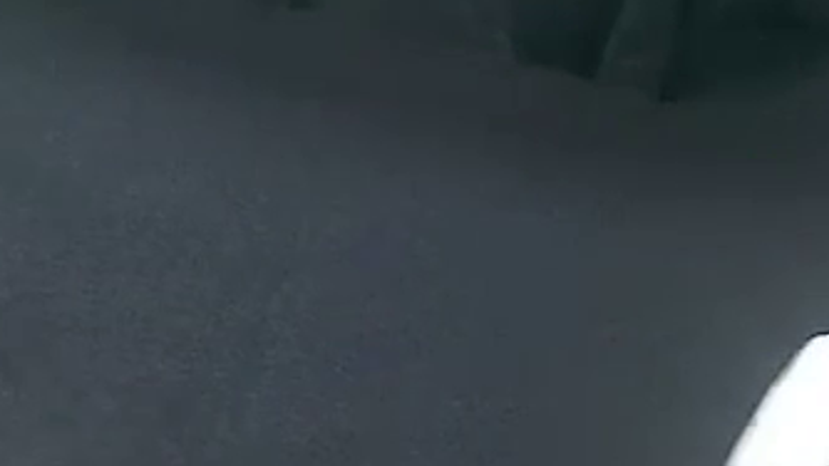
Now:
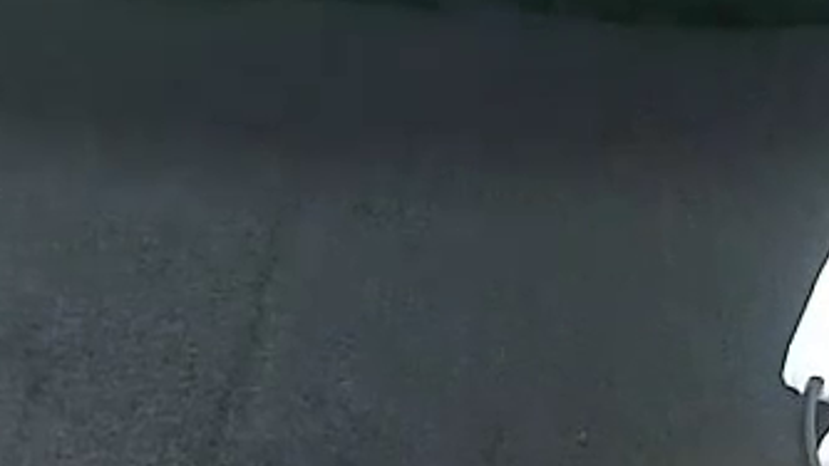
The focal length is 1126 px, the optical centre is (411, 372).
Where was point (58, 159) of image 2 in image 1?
[86, 132]
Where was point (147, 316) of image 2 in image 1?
[154, 303]
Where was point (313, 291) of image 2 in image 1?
[316, 310]
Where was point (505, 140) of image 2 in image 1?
[514, 198]
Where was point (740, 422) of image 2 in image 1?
out of view
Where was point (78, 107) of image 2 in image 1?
[111, 84]
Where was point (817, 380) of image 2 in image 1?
out of view
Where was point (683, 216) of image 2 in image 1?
[668, 305]
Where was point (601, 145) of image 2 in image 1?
[603, 221]
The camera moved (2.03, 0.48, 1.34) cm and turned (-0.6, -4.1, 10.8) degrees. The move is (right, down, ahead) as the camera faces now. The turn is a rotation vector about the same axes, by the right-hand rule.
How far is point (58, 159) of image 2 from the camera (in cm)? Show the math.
Match in image 1: (86, 132)
Lens distortion: small
Without the rotation = (86, 132) rotated by (0.6, 4.1, -10.8) degrees = (131, 181)
Shift in x = 131 − 58 = 73 px
Pixels from centre = 131 − 411 = -280 px
Depth = (focal length × move right − pixels from centre × move ahead) ÷ shift = (1126 × 2.03 − (-280) × 1.34) ÷ 73 = (2285.78 − (-375.2)) ÷ 73 = 2660.98 ÷ 73 = 36.5 cm
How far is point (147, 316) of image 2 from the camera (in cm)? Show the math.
Match in image 1: (154, 303)
Lens distortion: small
Without the rotation = (154, 303) rotated by (0.6, 4.1, -10.8) degrees = (228, 333)
Shift in x = 228 − 147 = 81 px
Pixels from centre = 228 − 411 = -183 px
Depth = (focal length × move right − pixels from centre × move ahead) ÷ shift = (1126 × 2.03 − (-183) × 1.34) ÷ 81 = (2285.78 − (-245.22)) ÷ 81 = 2531 ÷ 81 = 31.2 cm
